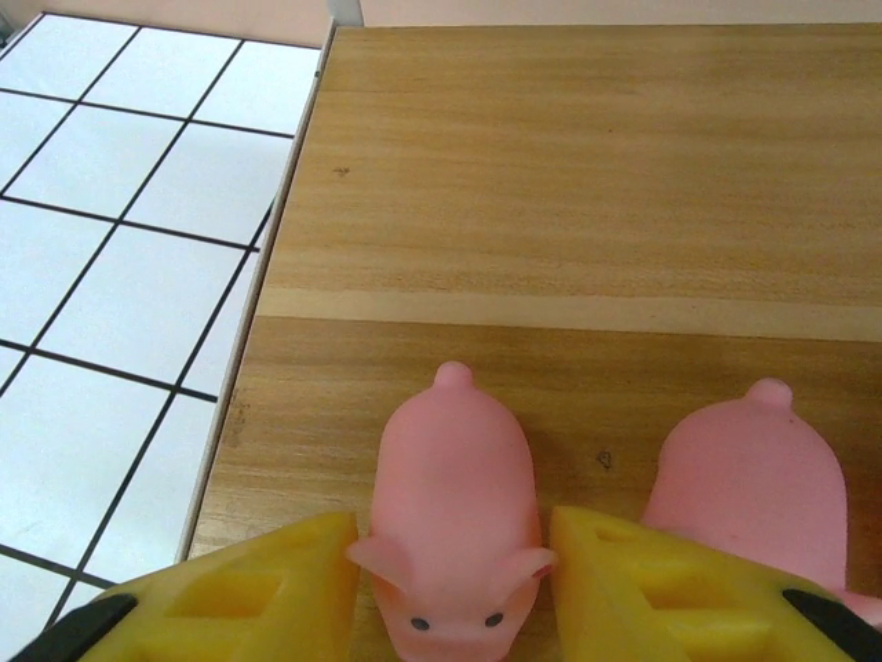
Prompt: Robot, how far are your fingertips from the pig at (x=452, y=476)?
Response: It's 1.4 centimetres.

